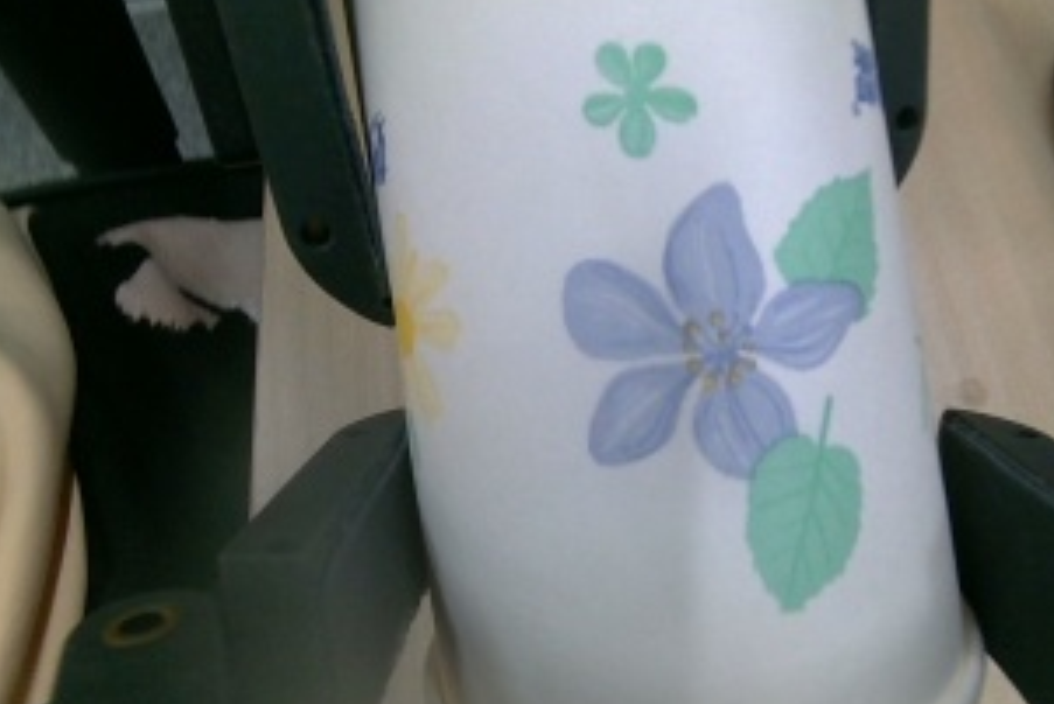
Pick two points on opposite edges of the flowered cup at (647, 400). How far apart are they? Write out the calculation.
Real size ≈ 4.4 cm
Opposite edges: (410, 425), (918, 372)
Apparent size = √((918 - 410)² + (425 - 372)²) = 511 px
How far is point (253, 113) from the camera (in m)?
0.071
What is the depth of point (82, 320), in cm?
24.1
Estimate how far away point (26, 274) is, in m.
0.235
